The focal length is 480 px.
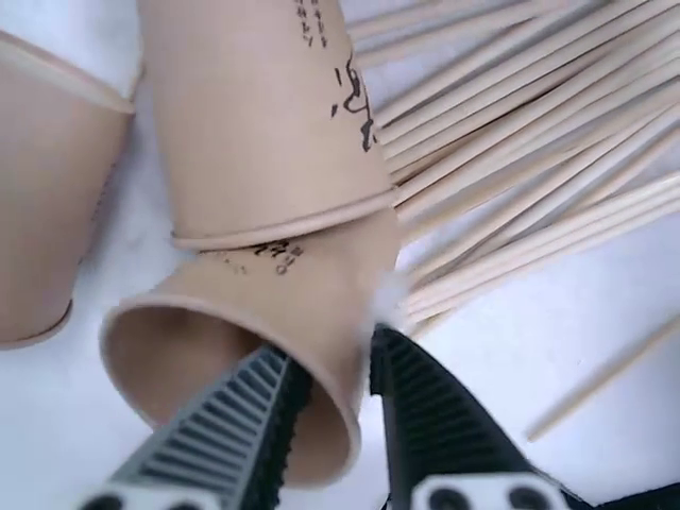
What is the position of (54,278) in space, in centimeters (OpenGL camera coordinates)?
(-10.1, -0.8, -17.1)

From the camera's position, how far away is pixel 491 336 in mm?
214

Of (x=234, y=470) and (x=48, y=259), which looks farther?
(x=48, y=259)

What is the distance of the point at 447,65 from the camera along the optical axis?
176 millimetres

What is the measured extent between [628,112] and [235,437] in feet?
0.581

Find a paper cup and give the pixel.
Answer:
(267,320)

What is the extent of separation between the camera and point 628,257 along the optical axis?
0.658 feet

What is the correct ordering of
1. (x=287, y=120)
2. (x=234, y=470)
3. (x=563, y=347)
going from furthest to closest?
(x=563, y=347) > (x=287, y=120) > (x=234, y=470)

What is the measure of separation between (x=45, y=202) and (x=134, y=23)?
0.074 metres

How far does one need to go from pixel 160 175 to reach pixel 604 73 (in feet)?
0.563

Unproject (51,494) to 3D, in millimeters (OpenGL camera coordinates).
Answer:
(-153, -126, -253)

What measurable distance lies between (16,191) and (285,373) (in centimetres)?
10.4

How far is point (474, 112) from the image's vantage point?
179 millimetres

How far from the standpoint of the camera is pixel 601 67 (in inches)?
6.80

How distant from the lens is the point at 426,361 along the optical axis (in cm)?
11.3

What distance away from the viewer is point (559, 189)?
0.619ft

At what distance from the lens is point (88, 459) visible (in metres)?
0.244

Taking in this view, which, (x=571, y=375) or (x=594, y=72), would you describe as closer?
(x=594, y=72)
